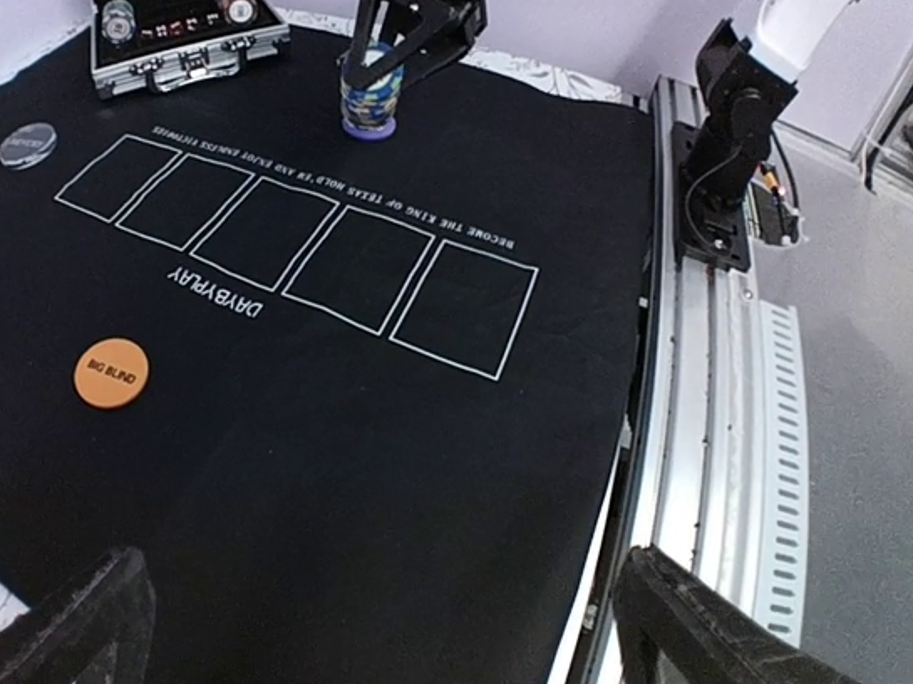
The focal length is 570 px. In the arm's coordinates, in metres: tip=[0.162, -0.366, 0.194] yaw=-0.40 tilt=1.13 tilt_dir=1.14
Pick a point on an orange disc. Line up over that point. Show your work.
Orange disc: at (113, 367)
Going straight down, the gripper lands at: (360, 653)
Offset right in the image ~ -0.156 m
Offset up in the image ~ 0.153 m
Image right, in the arm's axes = (cos(yaw), sin(yaw)) = (cos(-0.40), sin(-0.40)) = (0.921, -0.389)
Image up, in the arm's axes = (-sin(yaw), cos(yaw)) = (0.389, 0.921)
Move = offset right * image right + offset up * image up = -0.156 * (0.921, -0.389) + 0.153 * (0.389, 0.921) = (-0.084, 0.202) m
Goal = tip + move = (0.162, -0.366) + (-0.084, 0.202) = (0.078, -0.164) m
Length of the move = sqrt((-0.084)**2 + 0.202**2) = 0.219 m
Lined up already (within 0.02 m)? 0.219 >= 0.02, so no
